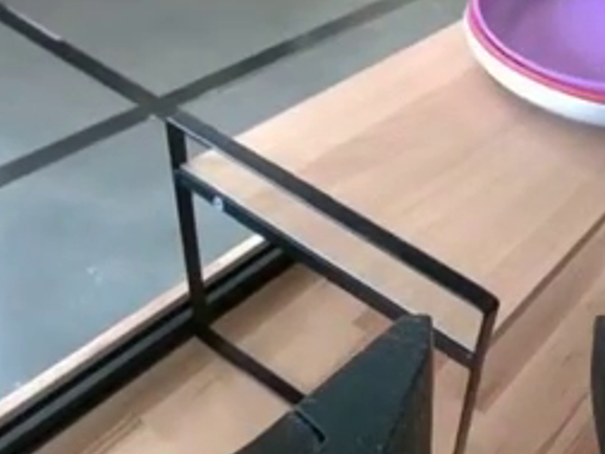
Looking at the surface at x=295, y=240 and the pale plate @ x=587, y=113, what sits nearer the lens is the surface at x=295, y=240.
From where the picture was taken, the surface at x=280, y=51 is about 2649 millimeters away.
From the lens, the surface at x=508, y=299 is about 371 millimeters away.
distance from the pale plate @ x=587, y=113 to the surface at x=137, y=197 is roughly 1687 millimeters
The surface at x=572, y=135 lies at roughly 483 millimeters from the camera.
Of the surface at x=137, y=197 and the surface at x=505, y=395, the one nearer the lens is the surface at x=505, y=395.
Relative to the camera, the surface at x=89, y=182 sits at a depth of 2095 millimeters.
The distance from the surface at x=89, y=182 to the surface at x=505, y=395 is 1735 millimeters.
